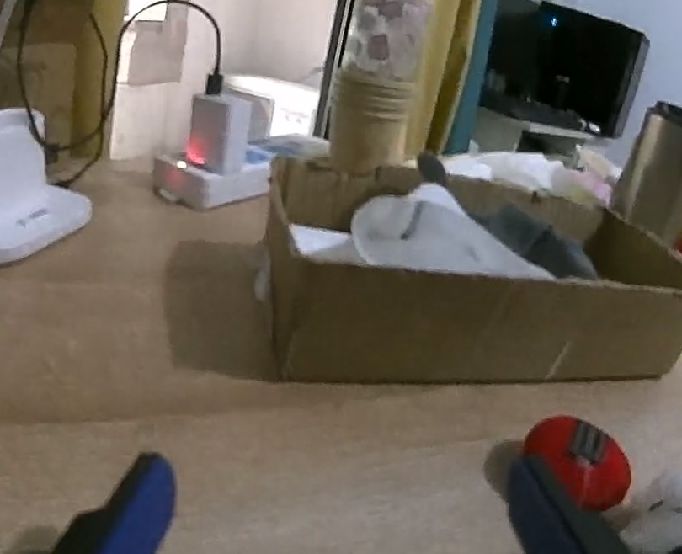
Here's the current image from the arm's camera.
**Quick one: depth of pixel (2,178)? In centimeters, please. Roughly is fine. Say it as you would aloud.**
twenty-eight centimetres

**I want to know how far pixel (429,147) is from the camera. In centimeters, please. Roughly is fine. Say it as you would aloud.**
one hundred sixteen centimetres

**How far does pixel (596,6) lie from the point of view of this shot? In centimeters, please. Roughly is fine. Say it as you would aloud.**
one hundred eighty centimetres

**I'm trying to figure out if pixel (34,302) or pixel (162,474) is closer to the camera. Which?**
pixel (162,474)

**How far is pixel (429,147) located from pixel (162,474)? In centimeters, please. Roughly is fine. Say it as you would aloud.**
one hundred fourteen centimetres

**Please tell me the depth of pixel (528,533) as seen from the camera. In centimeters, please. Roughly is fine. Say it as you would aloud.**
nine centimetres

